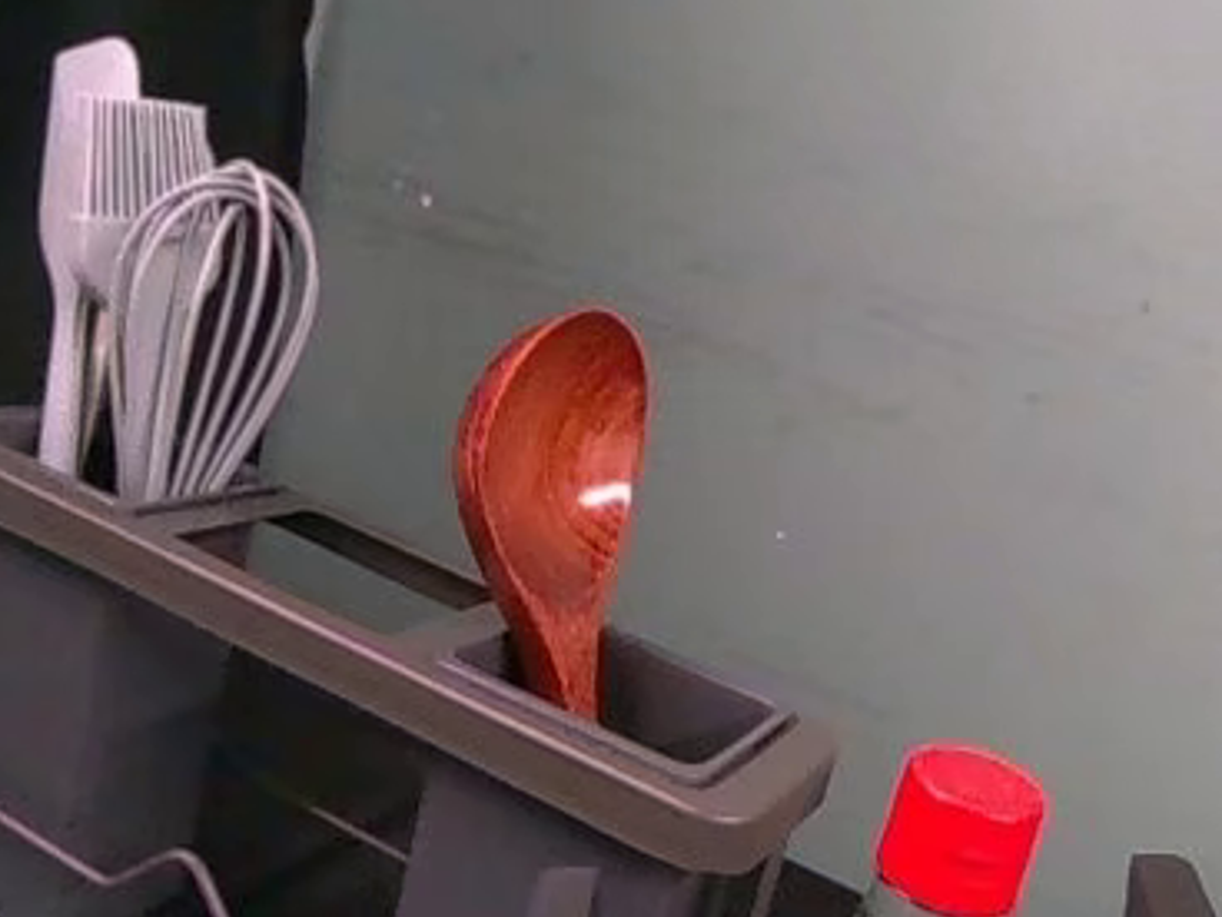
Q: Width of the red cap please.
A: 2.7cm
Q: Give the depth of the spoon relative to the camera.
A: 29.1cm
